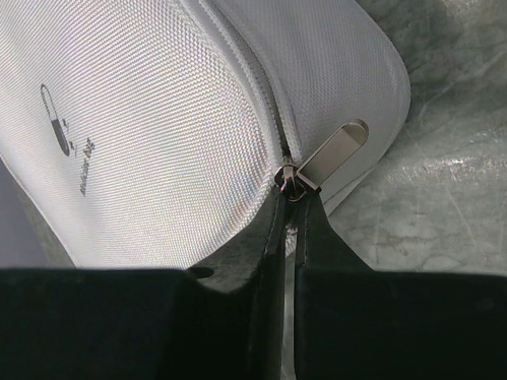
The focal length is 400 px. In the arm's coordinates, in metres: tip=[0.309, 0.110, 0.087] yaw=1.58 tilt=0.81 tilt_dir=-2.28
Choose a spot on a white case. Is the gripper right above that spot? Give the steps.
White case: pixel (188, 49)
Spot straight below the gripper: (342, 171)
Offset right in the picture ≈ -0.027 m
Offset up in the picture ≈ 0.054 m
Picture right, in the arm's axes = (cos(yaw), sin(yaw)) = (cos(1.58), sin(1.58)) = (-0.009, 1.000)
Picture up, in the arm's axes = (-sin(yaw), cos(yaw)) = (-1.000, -0.009)
Move = offset right * picture right + offset up * picture up = -0.027 * (-0.009, 1.000) + 0.054 * (-1.000, -0.009) = (-0.054, -0.027) m
Goal = tip + move = (0.309, 0.110) + (-0.054, -0.027) = (0.255, 0.083) m
Distance to move = sqrt((-0.054)^2 + (-0.027)^2) = 0.060 m
Lined up (within 0.02 m)? 0.060 >= 0.02, so no
